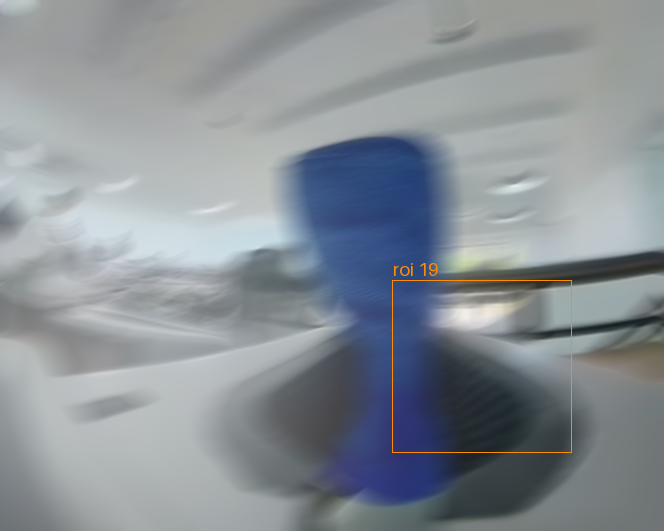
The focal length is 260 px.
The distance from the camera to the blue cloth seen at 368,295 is 0.3 feet.
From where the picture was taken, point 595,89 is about 5.3 feet away.
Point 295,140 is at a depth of 15.4 feet.
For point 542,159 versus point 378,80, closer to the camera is point 378,80.
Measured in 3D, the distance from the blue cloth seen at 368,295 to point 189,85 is 15.3 feet.
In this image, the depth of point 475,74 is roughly 8.1 feet.
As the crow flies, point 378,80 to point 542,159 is 12.7 feet.
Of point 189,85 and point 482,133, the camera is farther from point 482,133.
